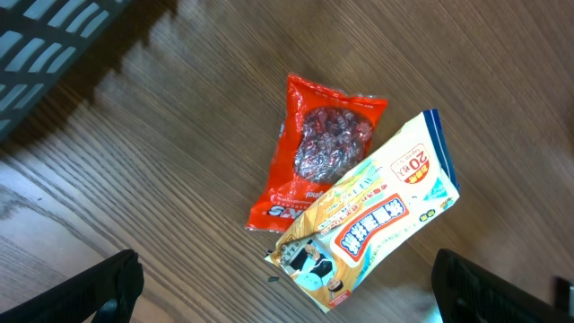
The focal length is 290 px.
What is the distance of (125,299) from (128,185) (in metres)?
0.228

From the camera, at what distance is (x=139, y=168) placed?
0.285 m

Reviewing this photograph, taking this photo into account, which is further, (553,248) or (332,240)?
(553,248)

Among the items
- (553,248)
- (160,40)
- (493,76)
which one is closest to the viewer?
(160,40)

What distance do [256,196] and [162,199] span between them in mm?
95

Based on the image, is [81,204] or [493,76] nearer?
[81,204]

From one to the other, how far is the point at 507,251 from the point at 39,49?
1.747 ft

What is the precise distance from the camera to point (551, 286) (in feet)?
1.365

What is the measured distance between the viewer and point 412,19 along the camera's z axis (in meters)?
0.307

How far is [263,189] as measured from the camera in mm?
312

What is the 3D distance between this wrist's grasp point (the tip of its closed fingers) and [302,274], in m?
0.199

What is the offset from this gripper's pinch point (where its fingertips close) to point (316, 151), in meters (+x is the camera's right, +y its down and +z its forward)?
(0.028, -0.044, 0.183)

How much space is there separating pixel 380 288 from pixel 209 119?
289 mm

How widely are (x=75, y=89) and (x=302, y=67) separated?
0.213m

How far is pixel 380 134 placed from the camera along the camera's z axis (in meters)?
0.325

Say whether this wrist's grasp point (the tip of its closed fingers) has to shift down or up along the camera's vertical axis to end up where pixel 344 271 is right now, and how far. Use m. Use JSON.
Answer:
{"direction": "down", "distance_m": 0.081}

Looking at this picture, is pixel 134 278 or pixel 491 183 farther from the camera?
pixel 491 183

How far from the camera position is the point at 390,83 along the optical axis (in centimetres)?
31.6

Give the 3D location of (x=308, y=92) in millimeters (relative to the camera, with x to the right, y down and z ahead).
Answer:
(19, -63, 266)

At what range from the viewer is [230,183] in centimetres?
30.4

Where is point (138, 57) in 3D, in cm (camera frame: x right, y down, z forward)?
(-13.8, -9.6, 26.7)

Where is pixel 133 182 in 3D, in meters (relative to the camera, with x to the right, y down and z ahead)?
(-0.153, 0.020, 0.286)

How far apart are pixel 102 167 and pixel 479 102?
41.6 centimetres

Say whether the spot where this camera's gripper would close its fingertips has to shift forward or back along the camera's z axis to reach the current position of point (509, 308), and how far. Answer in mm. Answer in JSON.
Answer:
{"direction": "back", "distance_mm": 32}

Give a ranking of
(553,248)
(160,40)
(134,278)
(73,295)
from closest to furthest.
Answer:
(73,295) < (134,278) < (160,40) < (553,248)

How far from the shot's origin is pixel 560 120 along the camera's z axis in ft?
1.198

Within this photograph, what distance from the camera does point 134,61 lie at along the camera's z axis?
26.7cm
